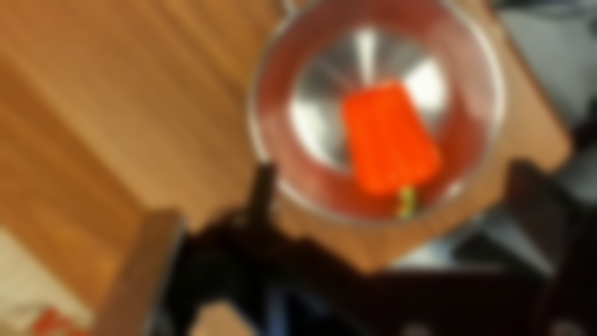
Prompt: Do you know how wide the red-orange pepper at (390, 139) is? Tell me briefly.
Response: About 1.8 inches.

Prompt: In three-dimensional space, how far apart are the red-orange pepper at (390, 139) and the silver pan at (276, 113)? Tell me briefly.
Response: 2.8 inches

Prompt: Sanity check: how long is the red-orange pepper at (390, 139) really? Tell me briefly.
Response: around 2.7 inches

